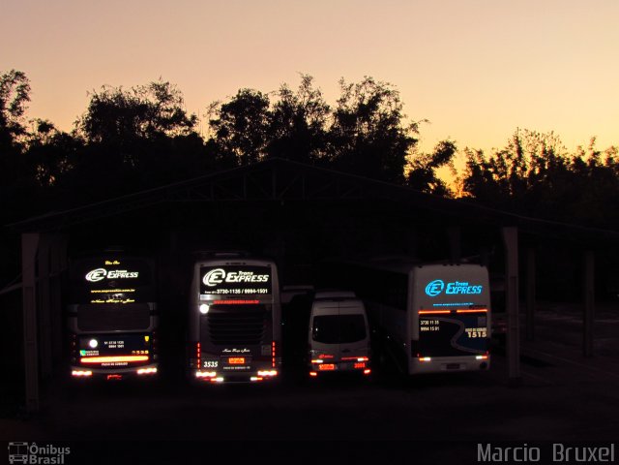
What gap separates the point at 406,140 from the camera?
49875mm

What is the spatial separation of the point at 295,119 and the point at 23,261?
35156 millimetres

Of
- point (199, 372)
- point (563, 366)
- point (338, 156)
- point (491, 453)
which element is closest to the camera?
point (491, 453)

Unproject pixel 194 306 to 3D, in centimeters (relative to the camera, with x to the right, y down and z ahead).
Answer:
(-293, 189, 1911)

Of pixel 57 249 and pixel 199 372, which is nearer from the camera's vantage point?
pixel 199 372

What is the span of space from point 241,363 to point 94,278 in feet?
14.5

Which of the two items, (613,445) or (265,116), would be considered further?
(265,116)

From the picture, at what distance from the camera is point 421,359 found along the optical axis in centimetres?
1975

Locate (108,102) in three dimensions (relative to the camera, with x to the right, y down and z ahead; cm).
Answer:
(-1333, -864, 4966)

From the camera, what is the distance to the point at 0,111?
48125 millimetres

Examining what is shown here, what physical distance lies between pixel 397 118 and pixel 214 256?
34.0m

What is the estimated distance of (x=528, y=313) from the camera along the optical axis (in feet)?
99.1

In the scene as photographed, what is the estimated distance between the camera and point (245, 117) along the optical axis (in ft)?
170

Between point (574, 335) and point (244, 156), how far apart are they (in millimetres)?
25819

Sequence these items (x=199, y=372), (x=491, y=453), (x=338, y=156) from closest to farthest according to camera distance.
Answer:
(x=491, y=453) → (x=199, y=372) → (x=338, y=156)

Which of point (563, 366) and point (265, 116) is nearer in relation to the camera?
point (563, 366)

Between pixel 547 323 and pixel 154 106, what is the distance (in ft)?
99.8

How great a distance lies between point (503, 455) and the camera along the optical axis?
12758mm

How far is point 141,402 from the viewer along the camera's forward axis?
1852 cm

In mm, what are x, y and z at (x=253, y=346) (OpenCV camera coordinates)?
(-1439, 2940, 19344)

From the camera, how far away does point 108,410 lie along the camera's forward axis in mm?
17578

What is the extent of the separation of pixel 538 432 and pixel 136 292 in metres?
10.6

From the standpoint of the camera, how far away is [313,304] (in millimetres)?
20344
